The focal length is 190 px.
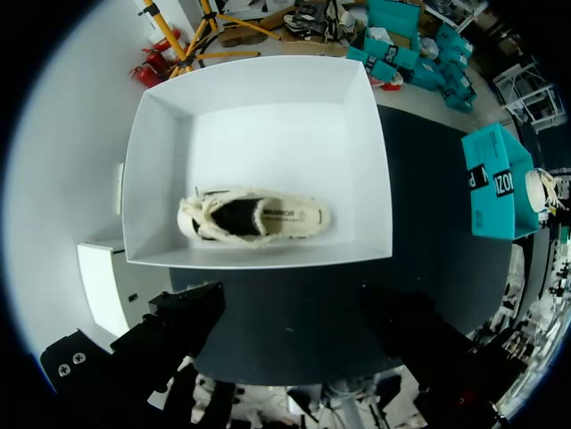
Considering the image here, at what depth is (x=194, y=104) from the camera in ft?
0.957

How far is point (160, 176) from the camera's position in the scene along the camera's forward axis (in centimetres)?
29.7

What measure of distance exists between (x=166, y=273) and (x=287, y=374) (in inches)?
29.50

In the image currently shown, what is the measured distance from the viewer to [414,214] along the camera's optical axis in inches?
13.65

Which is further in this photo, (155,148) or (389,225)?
(155,148)

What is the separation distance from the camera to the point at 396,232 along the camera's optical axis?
347mm

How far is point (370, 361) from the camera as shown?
0.349 m

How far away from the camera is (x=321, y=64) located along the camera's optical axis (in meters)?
0.217

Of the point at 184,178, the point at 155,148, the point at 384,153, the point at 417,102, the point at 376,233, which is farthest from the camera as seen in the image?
the point at 417,102

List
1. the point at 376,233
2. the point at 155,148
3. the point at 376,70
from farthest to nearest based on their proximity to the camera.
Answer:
the point at 376,70 > the point at 155,148 > the point at 376,233

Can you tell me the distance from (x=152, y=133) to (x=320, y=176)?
335mm

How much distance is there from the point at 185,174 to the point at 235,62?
241 mm

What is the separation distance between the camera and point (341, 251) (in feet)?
0.875

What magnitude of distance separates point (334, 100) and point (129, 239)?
45.2cm

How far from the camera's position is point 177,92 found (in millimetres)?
238

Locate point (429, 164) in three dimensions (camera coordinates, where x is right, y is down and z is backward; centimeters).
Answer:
(33.1, -13.3, -34.6)

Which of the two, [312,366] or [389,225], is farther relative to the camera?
[312,366]

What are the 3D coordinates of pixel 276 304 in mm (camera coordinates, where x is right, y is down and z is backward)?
(-29, 166, -346)

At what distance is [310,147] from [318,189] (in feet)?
0.276

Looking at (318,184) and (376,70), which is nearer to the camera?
(318,184)

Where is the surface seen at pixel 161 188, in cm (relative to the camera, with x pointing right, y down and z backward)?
(-25.4, -6.2, -30.3)

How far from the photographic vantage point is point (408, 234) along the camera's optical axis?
1.138 feet

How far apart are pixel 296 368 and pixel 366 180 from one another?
0.436 m
